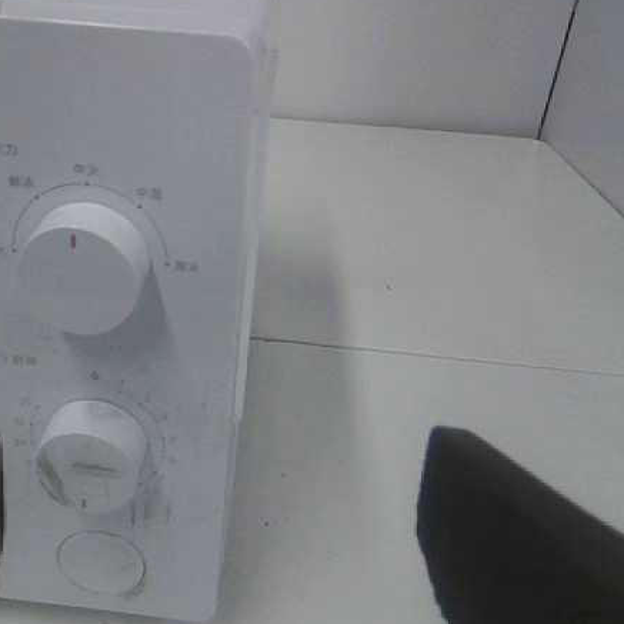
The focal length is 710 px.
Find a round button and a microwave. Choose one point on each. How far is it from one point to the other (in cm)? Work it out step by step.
Round button: pixel (84, 262), depth ≈ 20.4 cm
Microwave: pixel (7, 172), depth ≈ 21.1 cm
Gap in the image plane ≈ 3.6 cm
Depth gap = 21.1 − 20.4 = 0.7 cm
Total distance = √(gap in the image plane² + depth gap²) = √(3.6² + 0.7²) = 3.7 cm
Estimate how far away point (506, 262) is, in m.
0.669
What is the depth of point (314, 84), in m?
0.995
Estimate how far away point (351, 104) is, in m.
1.004
